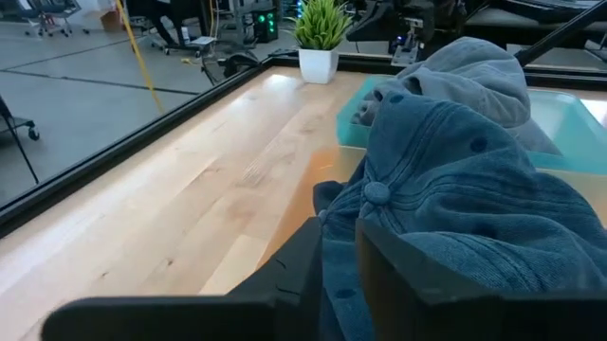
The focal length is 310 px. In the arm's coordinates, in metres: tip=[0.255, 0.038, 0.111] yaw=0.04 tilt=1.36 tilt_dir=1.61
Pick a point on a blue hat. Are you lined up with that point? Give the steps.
Blue hat: pixel (448, 186)
Where the gripper would land if it went straight down: (327, 329)
Offset right in the image ≈ 0.066 m
Offset up in the image ≈ 0.053 m
Image right, in the arm's axes = (cos(yaw), sin(yaw)) = (cos(0.04), sin(0.04)) = (0.999, 0.040)
Image up, in the arm's axes = (-sin(yaw), cos(yaw)) = (-0.040, 0.999)
Move = offset right × image right + offset up × image up = 0.066 × (0.999, 0.040) + 0.053 × (-0.040, 0.999) = (0.064, 0.056) m
Target = tip + move = (0.255, 0.038) + (0.064, 0.056) = (0.319, 0.094) m
Distance to move = √(0.064² + 0.056²) = 0.085 m
Lined up (within 0.02 m)? 0.085 ≥ 0.02, so no
